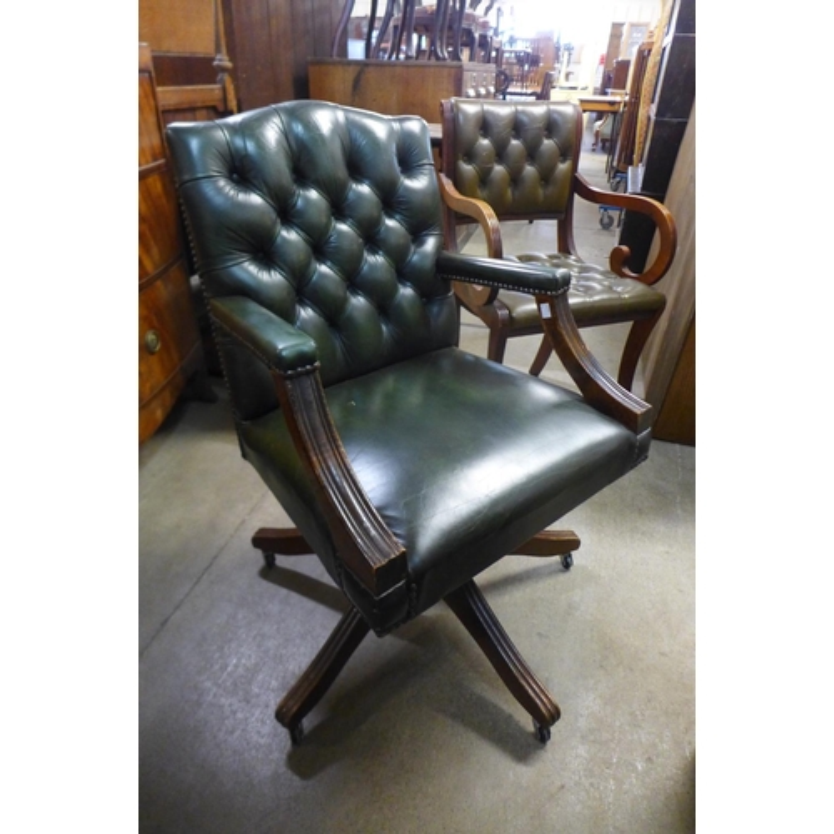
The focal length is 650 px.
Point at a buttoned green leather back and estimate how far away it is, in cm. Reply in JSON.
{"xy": [319, 232], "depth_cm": 118.8}
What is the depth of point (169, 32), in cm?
170.8
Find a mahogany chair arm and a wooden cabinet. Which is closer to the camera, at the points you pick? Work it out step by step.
Mahogany chair arm: pixel (317, 441), depth ≈ 89.6 cm
Wooden cabinet: pixel (159, 271), depth ≈ 153.9 cm
Compare the depths: 89.6 < 153.9
Closer: mahogany chair arm
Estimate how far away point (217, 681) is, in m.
1.218
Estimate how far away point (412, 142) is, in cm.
128.1
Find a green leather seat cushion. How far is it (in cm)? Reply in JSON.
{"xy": [452, 466], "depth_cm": 99.3}
